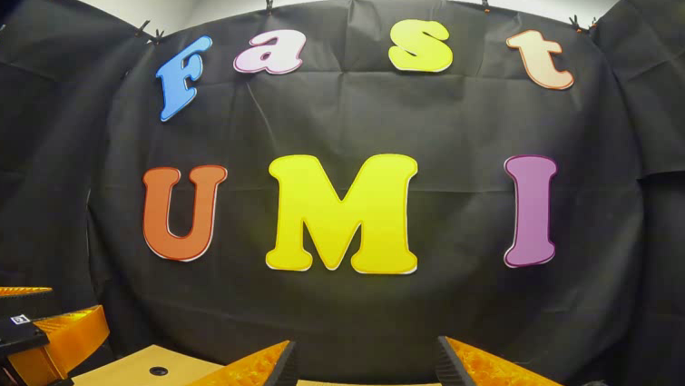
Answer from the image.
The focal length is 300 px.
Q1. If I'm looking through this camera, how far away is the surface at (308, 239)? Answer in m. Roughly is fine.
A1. 0.64 m.

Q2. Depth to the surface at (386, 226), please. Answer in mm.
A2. 610 mm.

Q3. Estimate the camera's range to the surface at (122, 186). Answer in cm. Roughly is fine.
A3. 72 cm.

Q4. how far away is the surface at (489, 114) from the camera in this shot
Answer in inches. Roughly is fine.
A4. 26 in.

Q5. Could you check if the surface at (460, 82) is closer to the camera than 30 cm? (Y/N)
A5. N.

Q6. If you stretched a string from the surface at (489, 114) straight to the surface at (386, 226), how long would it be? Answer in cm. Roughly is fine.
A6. 42 cm.

